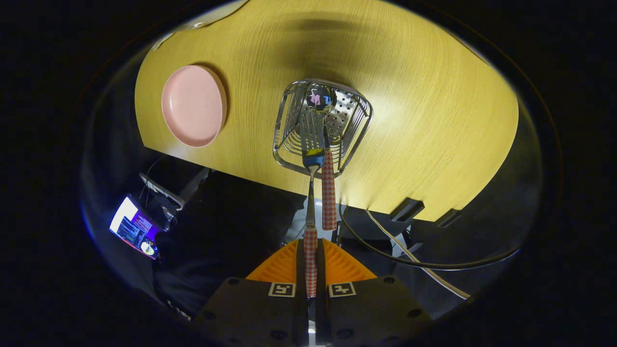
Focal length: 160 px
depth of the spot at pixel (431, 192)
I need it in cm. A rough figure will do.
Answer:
27 cm
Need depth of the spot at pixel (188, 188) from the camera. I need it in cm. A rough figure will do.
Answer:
105 cm
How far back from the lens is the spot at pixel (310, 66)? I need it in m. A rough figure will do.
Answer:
0.16 m
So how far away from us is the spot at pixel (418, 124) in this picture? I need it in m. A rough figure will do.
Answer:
0.18 m
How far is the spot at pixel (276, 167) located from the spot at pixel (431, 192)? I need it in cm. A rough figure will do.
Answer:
33 cm
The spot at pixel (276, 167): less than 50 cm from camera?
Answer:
yes
